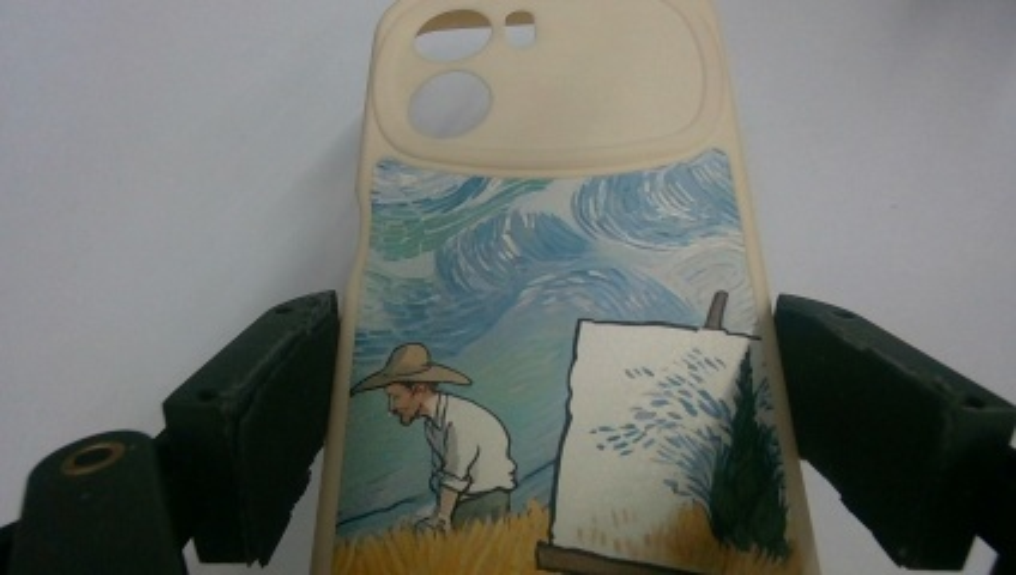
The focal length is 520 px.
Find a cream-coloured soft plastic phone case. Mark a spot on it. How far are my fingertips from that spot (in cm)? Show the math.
Where the fingertips would meet: pixel (552, 322), depth ≈ 11.4 cm
Cream-coloured soft plastic phone case: pixel (559, 348), depth ≈ 8.4 cm
Ahead = object depth − fingertip depth = 8.4 − 11.4 = -3.0 cm
Right of the fingertips ≈ -0.1 cm
Down from the fingertips ≈ 0.2 cm
Total distance = √(ahead² + right² + down²) = √((-3.0)² + (-0.1)² + 0.2²) = 3.0 cm
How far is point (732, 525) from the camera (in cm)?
7.6
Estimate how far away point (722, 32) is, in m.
0.196
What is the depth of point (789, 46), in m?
0.194
